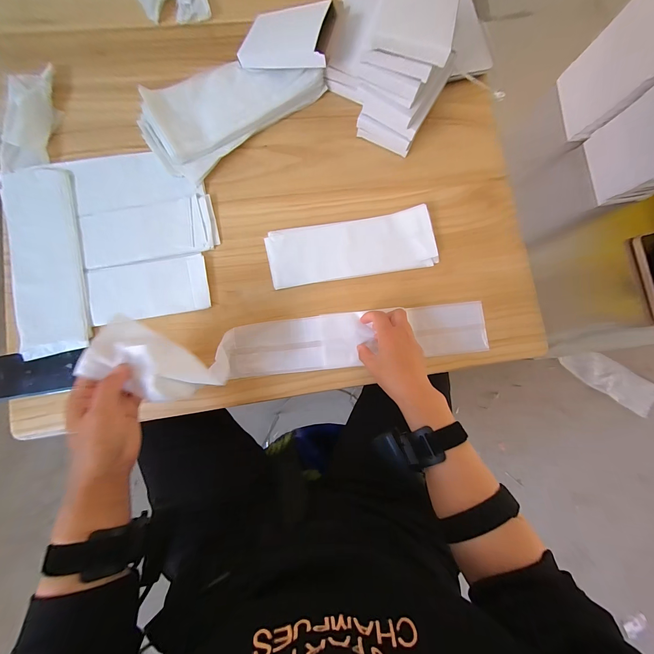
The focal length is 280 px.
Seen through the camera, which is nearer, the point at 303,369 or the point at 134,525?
the point at 134,525

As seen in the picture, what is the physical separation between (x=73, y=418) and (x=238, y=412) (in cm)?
53.1

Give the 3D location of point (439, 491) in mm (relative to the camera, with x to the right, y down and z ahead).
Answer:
(116, 170, 288)

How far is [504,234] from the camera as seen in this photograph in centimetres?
43.0

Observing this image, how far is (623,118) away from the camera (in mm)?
458

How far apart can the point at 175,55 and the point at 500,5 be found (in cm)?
62.4

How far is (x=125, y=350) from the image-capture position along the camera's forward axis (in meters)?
0.299

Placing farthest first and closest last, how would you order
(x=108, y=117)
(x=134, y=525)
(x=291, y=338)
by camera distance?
(x=108, y=117)
(x=291, y=338)
(x=134, y=525)

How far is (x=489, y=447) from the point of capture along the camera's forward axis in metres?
0.913

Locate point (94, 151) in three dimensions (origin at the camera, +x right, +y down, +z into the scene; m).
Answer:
(-0.365, -0.275, 0.438)

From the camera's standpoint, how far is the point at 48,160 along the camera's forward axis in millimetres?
420

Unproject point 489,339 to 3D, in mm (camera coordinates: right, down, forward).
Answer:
(249, 19, 427)

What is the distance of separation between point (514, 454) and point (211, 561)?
3.149 feet

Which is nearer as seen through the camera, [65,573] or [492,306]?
[65,573]

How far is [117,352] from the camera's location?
297 millimetres

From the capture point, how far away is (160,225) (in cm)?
41.3

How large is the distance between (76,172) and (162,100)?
0.172 metres

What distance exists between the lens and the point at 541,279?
649mm

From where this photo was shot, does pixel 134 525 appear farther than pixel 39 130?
No

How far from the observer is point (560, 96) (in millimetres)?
528

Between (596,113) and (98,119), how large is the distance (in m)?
0.820

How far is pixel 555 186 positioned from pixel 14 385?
3.374 feet

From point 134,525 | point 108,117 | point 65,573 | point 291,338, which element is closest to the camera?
point 65,573
